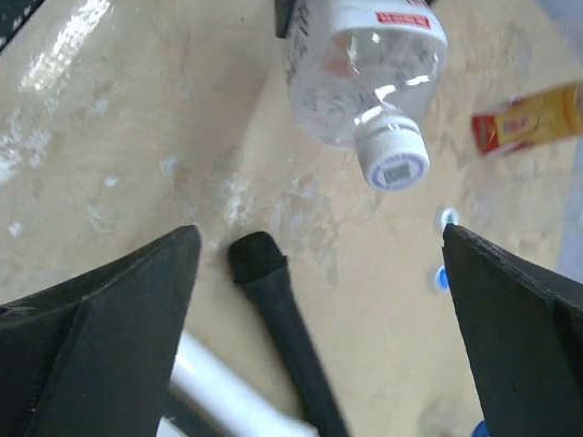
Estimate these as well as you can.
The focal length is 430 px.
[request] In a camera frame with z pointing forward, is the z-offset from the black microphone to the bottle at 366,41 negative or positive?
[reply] negative
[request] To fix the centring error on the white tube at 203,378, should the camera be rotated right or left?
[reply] left
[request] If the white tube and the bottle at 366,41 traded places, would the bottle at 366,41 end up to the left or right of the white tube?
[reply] left
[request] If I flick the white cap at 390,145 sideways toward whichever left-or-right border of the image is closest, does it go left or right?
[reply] right
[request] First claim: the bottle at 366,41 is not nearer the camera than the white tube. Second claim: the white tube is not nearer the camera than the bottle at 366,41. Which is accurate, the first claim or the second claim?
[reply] the second claim
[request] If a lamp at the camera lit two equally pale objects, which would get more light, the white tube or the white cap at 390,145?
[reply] the white cap
